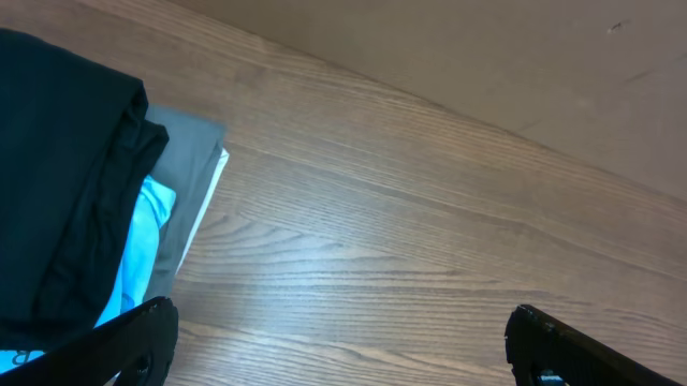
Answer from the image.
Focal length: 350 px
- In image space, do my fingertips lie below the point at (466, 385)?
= no
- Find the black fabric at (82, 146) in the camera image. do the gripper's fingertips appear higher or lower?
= lower
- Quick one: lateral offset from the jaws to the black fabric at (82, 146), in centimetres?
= 17.9 to the left
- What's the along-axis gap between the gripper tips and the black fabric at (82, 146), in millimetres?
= 154
